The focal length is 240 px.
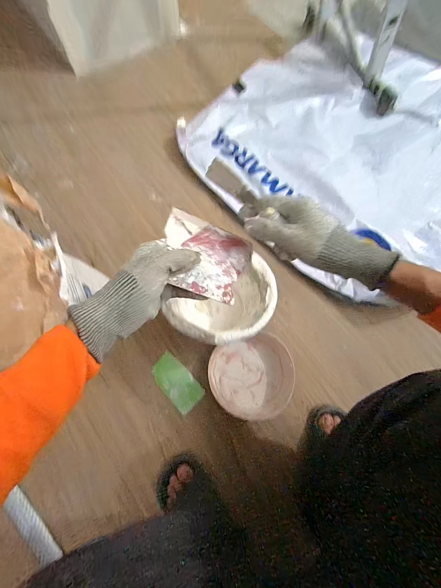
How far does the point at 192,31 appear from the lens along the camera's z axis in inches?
42.99

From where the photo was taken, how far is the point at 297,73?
1015mm

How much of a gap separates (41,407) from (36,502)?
607mm

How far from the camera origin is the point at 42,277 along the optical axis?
0.381 m

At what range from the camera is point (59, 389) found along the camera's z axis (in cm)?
22.1

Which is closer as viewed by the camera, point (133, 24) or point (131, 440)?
point (131, 440)

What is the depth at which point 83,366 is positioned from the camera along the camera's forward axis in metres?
0.235

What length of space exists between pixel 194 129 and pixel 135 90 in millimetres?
348

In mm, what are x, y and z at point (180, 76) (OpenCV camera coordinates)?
(-170, -930, 1039)

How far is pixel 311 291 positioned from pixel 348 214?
281 millimetres

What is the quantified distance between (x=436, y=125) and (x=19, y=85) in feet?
5.755

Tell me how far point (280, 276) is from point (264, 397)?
33.7 centimetres

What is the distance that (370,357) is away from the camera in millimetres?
687

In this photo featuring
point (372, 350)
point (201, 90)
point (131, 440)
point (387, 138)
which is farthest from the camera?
point (201, 90)

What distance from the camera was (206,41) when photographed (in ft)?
3.548

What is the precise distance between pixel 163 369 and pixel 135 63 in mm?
1270

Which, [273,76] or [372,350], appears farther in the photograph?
[273,76]

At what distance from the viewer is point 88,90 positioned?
1001 millimetres

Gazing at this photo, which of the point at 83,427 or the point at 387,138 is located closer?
the point at 83,427

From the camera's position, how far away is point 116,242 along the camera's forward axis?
30.31 inches

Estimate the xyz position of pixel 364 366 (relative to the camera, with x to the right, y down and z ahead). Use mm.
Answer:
(403, 204, 682)

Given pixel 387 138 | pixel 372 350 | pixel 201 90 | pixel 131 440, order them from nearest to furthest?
pixel 131 440
pixel 372 350
pixel 387 138
pixel 201 90

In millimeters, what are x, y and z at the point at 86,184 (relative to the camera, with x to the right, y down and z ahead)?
(-472, -387, 857)
